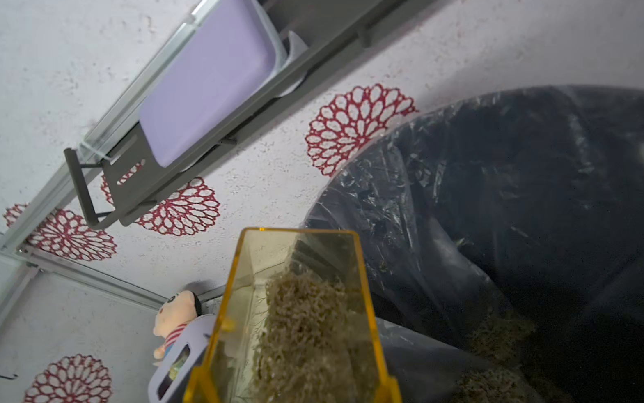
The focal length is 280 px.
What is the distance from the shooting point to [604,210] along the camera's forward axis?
0.558ft

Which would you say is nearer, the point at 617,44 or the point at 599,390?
the point at 599,390

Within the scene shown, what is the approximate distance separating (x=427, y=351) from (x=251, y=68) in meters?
0.226

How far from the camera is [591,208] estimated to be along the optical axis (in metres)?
0.174

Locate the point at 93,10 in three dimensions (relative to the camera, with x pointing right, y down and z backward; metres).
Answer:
(-0.240, -0.187, -0.265)

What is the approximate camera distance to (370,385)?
0.083 meters

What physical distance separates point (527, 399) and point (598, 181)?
12.3 cm

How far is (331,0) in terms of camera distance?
220 millimetres

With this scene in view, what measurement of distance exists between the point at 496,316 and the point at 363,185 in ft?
0.484

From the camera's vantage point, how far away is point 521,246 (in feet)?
0.715

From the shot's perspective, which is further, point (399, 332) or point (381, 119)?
point (381, 119)

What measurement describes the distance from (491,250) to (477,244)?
11mm

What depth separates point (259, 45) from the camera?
0.671ft

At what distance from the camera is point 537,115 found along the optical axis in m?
0.175

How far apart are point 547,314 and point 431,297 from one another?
7.5 cm

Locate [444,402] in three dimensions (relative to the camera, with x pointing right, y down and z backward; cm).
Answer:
(7.8, 12.3, -18.9)

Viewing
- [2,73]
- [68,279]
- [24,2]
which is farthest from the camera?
[68,279]

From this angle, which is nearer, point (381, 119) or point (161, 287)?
point (381, 119)

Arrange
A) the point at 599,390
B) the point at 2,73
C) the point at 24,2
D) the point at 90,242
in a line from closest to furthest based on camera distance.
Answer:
the point at 599,390
the point at 24,2
the point at 2,73
the point at 90,242

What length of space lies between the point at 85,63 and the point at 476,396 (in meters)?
0.480

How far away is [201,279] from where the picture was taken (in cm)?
71.2

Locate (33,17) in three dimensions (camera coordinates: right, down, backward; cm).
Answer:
(-30.8, -18.3, -26.2)

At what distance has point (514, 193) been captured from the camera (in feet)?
0.679
